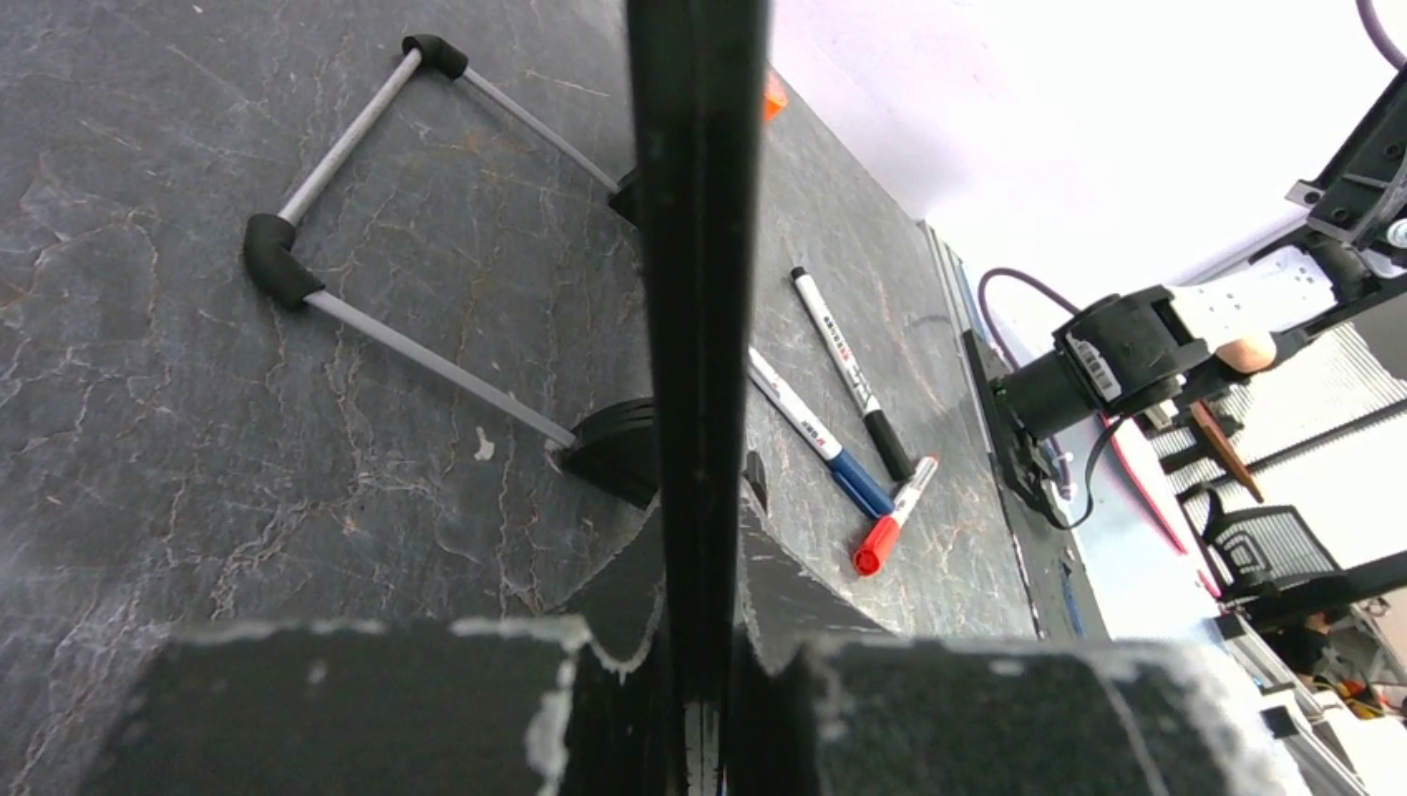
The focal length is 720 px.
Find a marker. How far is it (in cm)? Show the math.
Position in the image: (876, 423)
Edge pixels: (798, 267), (907, 479)
Size in the image = sqrt((907 - 798)**2 + (479 - 267)**2) = 238 px
Physical size ~ 14.1 cm
Depth = focal length * physical size / size in the image = 720 * 14.1 / 238 = 42.7 cm
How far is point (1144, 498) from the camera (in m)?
0.929
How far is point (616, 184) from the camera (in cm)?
34.0
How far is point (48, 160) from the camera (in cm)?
15.8
